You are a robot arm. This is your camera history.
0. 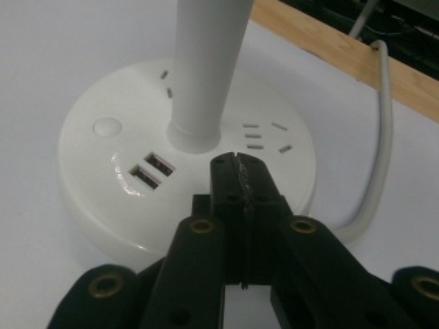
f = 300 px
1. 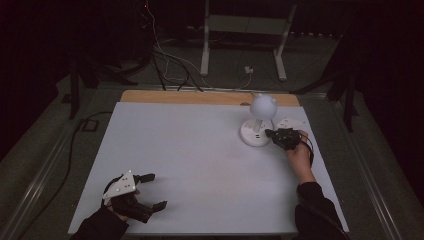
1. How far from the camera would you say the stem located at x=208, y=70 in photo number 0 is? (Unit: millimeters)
approx. 99 mm
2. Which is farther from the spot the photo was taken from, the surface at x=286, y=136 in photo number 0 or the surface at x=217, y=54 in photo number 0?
the surface at x=286, y=136 in photo number 0
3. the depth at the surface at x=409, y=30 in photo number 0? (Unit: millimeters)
approx. 1507 mm
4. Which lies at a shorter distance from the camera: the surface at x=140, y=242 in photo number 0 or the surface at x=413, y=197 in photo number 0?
the surface at x=140, y=242 in photo number 0
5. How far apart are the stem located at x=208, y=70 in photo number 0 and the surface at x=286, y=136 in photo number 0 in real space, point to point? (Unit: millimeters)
approx. 62 mm
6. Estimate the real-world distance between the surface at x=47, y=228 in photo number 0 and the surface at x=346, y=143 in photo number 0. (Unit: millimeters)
approx. 177 mm
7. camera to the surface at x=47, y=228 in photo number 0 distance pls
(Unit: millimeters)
approx. 129 mm
